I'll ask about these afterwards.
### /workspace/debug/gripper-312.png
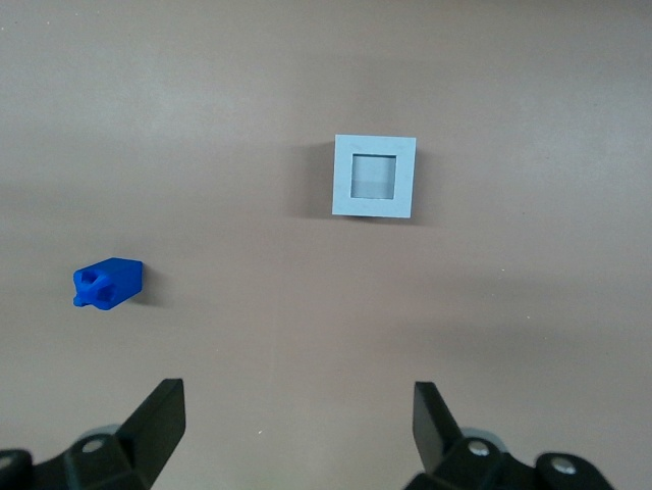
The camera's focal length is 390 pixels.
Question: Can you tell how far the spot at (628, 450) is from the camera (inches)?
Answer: 23.0

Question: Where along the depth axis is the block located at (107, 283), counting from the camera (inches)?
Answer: 18.8

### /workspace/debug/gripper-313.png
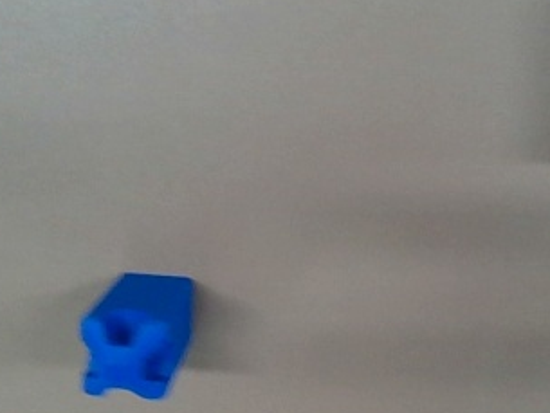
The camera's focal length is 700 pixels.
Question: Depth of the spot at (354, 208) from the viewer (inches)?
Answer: 17.0

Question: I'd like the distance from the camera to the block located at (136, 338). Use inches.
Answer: 14.5

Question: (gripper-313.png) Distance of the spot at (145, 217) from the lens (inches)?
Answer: 17.4

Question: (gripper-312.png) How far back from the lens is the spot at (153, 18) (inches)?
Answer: 19.5

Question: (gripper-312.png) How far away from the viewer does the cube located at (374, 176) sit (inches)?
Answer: 18.1

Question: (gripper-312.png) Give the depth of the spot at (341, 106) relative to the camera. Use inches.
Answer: 20.0

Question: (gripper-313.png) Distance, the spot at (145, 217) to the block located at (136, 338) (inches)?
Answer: 3.8

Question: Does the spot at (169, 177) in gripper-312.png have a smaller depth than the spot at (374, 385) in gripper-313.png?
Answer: no

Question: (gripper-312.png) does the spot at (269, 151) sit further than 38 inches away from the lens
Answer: no

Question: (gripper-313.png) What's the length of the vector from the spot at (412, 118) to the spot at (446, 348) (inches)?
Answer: 6.0

